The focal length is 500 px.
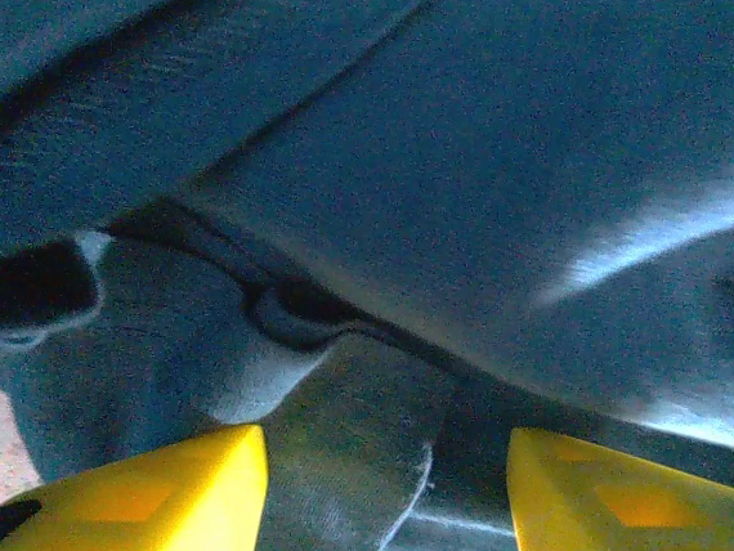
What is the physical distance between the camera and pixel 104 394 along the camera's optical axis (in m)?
0.096

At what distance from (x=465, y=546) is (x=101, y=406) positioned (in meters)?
0.081

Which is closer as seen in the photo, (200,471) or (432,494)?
(200,471)

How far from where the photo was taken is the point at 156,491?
6.9cm

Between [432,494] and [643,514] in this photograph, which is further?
[432,494]

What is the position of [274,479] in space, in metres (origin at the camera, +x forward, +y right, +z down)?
(0.095, -0.017, 0.038)

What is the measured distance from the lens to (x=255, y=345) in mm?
91

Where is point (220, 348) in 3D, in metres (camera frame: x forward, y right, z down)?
(0.093, -0.027, 0.013)

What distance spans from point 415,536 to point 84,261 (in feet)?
0.288

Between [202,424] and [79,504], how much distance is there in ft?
0.096

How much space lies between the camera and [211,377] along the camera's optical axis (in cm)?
9.2

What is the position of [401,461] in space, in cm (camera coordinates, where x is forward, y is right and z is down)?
(9.2, 0.6, 3.4)

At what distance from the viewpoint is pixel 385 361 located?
0.093m

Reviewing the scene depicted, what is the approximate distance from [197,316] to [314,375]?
24mm

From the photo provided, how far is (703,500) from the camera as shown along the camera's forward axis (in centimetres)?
6.4

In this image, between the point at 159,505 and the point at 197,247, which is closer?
the point at 159,505

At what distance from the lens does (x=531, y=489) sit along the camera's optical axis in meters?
0.080

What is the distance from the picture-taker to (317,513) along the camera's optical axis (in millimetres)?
95

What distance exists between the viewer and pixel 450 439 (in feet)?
0.312

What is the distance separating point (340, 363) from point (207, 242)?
0.107 ft

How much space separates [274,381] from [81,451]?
0.041m
